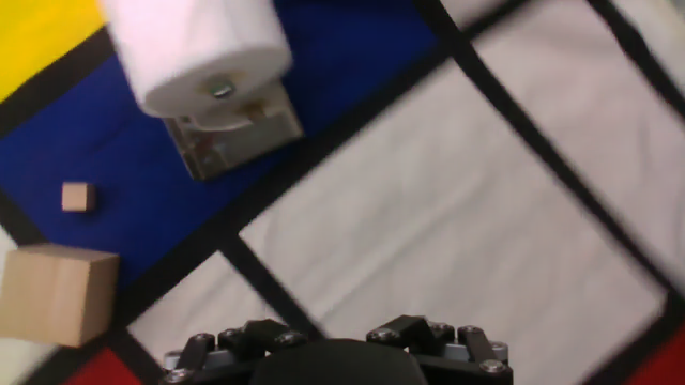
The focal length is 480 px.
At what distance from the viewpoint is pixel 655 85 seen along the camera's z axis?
43.1cm

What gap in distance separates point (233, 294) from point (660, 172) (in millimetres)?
385

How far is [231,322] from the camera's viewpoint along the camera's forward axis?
40.7 cm

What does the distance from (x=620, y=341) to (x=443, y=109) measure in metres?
0.249

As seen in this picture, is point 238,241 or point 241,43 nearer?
point 241,43

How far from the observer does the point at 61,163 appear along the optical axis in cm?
41.2

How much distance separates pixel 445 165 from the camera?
16.61 inches

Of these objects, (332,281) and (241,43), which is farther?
(332,281)

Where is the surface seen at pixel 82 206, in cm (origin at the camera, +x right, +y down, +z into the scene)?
(-21.4, 1.5, 39.6)

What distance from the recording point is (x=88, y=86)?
41.7 centimetres

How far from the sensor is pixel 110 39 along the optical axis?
0.421m

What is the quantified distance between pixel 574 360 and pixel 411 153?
22.3cm

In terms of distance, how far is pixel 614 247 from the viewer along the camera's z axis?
420 millimetres

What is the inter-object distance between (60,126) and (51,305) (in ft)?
0.506

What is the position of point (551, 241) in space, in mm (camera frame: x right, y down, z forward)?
(178, 46, 419)

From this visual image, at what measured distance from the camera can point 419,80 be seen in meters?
0.426

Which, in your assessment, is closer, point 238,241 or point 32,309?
point 32,309

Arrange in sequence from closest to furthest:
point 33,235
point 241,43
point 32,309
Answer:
1. point 241,43
2. point 32,309
3. point 33,235

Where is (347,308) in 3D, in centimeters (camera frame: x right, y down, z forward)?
(0.1, 10.2, 41.1)

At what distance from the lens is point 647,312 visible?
0.416 meters

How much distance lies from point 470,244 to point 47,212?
360mm

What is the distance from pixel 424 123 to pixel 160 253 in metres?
0.253

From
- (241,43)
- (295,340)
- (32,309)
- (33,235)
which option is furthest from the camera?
(33,235)
